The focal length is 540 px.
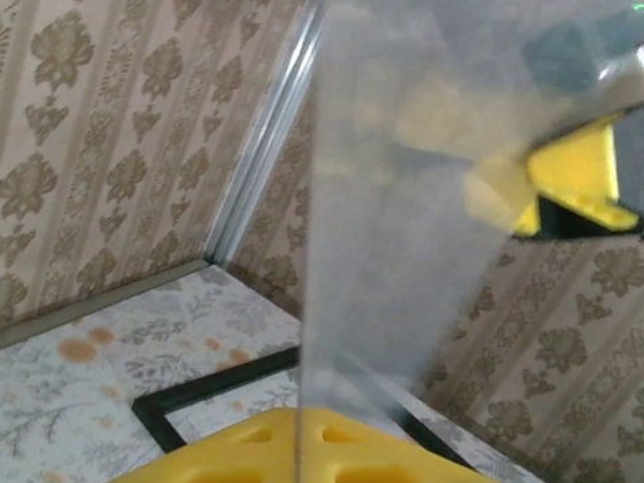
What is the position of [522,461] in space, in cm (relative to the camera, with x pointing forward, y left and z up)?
(82.3, -30.1, -33.2)

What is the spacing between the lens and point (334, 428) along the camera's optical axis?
0.270 ft

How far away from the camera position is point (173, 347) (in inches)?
25.21

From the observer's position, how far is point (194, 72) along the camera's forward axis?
0.631 m

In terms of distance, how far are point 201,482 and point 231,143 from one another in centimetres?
76.7

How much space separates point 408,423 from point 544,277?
275 mm

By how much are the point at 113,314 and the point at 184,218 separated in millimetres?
205

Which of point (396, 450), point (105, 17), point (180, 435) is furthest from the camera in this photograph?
point (180, 435)

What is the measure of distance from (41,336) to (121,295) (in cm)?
14.3

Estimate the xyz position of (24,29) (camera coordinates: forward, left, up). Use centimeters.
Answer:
(40.5, 23.6, 16.8)

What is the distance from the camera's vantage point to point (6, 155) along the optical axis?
1.481 feet

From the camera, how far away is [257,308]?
32.25 inches

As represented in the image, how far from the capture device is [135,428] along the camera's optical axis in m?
0.505

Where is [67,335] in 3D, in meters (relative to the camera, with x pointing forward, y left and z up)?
(0.575, 0.282, -0.105)

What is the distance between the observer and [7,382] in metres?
0.481

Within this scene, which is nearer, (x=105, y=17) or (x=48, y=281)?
(x=105, y=17)

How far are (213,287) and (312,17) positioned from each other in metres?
0.434

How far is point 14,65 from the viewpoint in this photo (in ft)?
1.355

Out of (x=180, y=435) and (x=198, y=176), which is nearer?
(x=180, y=435)

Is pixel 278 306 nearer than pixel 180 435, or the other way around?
pixel 180 435

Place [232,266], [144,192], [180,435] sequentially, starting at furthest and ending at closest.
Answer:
[232,266]
[144,192]
[180,435]

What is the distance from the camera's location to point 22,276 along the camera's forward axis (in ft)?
1.798

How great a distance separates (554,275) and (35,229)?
2.154 ft
